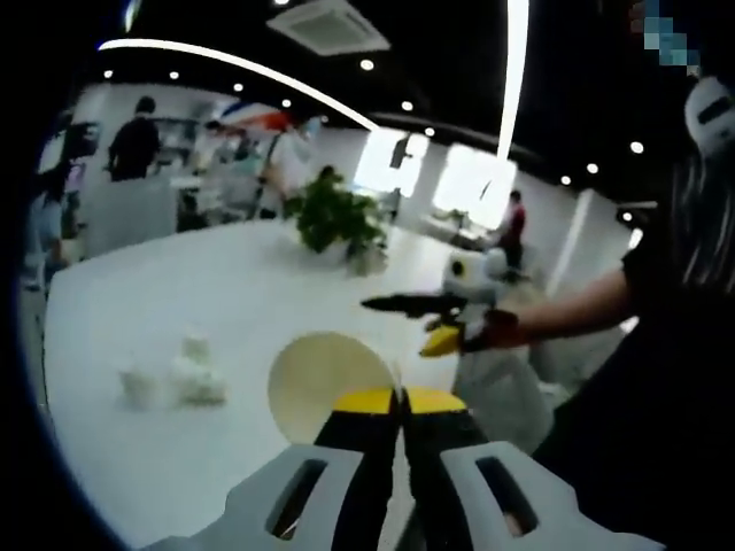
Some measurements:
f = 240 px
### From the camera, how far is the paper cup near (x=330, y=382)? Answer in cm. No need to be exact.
10 cm

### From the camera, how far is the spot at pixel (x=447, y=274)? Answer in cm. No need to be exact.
35 cm

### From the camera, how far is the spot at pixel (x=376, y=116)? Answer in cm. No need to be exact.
435 cm

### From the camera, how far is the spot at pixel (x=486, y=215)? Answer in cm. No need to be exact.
465 cm

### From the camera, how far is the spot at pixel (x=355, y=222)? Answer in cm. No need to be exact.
84 cm

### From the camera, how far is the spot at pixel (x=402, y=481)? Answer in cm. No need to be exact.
27 cm

